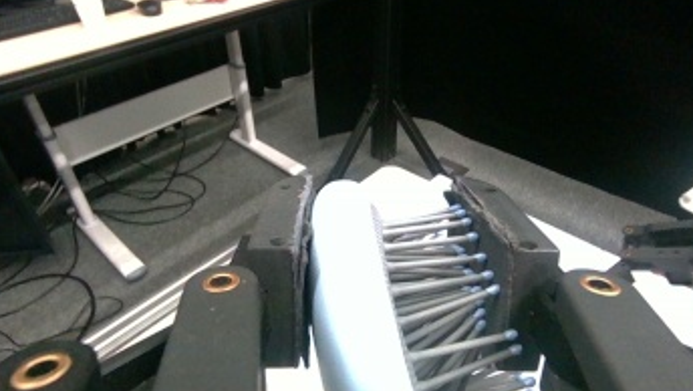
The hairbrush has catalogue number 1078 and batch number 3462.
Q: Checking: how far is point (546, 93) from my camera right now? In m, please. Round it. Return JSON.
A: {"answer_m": 1.4}
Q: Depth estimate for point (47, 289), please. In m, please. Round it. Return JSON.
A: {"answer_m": 1.4}
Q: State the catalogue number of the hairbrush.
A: The hairbrush's catalogue number is 1078.
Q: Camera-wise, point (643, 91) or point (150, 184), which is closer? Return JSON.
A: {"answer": "point (643, 91)"}
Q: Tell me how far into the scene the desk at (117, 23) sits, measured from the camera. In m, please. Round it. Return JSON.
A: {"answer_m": 1.1}
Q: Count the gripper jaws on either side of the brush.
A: There are two gripper jaws, one on each side of the brush.
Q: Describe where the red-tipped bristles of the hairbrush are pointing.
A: The bristle tips are blue rather than red, and they point toward the right-hand gripper jaw.
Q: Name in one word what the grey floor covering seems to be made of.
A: Carpet
